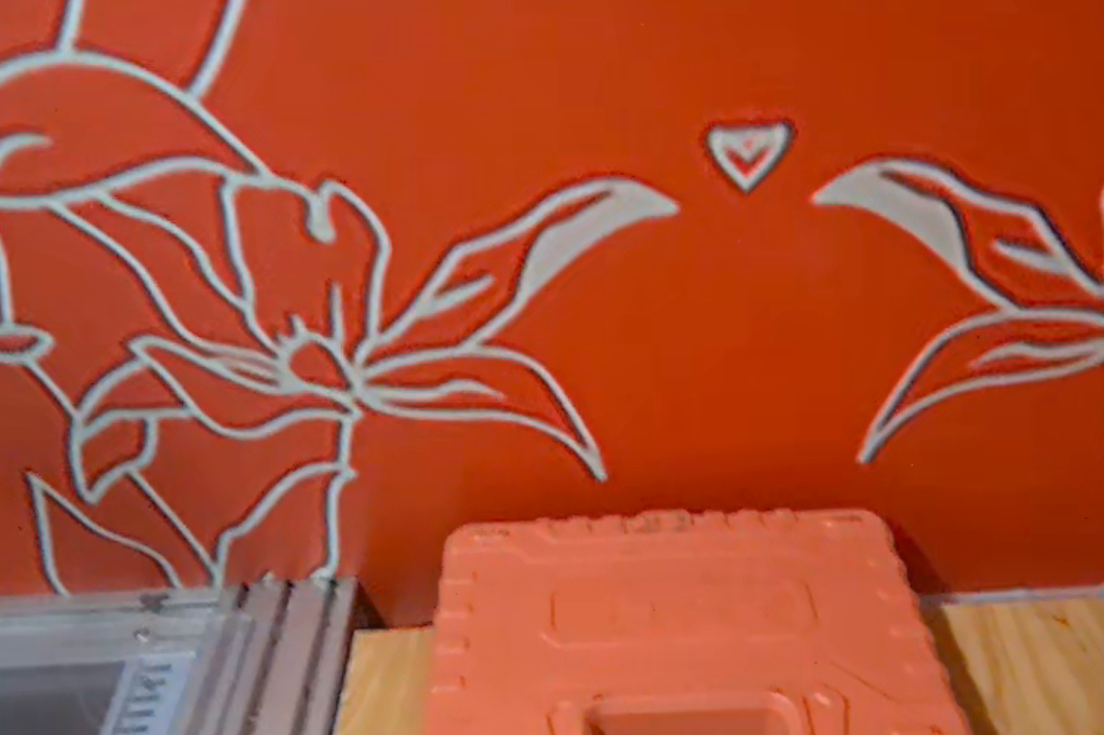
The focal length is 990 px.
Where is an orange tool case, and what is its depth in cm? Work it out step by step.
Location: (678, 666)
Edge pixels: (431, 685), (946, 675)
Apparent size = √((946 - 431)² + (685 - 675)²) = 515 px
Physical size ≈ 26.2 cm
Depth = focal length × physical size / apparent size = 990 × 26.2 / 515 = 50.4 cm
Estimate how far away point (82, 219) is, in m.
0.526
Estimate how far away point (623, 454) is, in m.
0.618
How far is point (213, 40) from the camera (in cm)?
47.7
